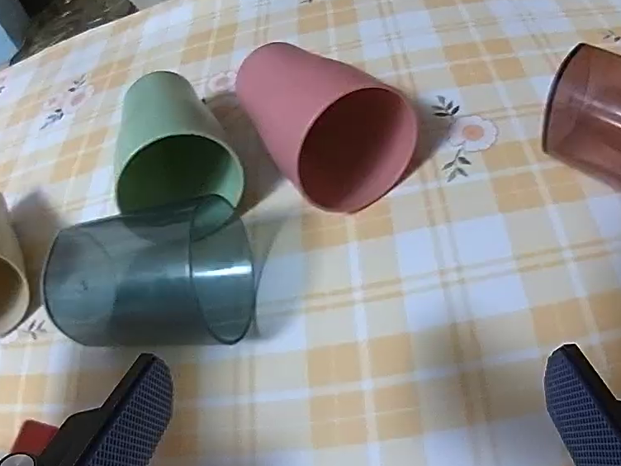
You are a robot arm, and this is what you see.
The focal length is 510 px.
Keeping the pink cup at x=342, y=133 where it is, which way must the green cup at x=167, y=118 be moved to reach it, right or left?
Right
Is the measured width of the pink cup at x=342, y=133 below 0.1 m?
Yes
